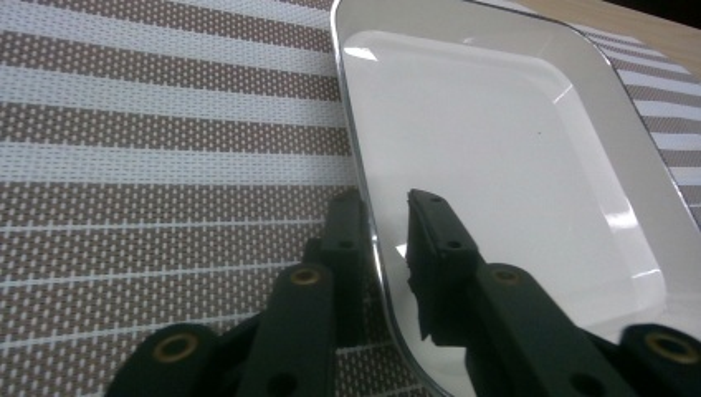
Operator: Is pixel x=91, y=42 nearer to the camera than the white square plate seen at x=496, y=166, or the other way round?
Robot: Pixel x=91, y=42
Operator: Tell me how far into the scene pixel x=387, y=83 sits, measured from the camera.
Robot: 144 millimeters
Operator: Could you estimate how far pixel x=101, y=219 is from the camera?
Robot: 92 millimeters
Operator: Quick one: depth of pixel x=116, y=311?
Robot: 85 millimeters
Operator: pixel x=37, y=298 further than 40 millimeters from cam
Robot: Yes
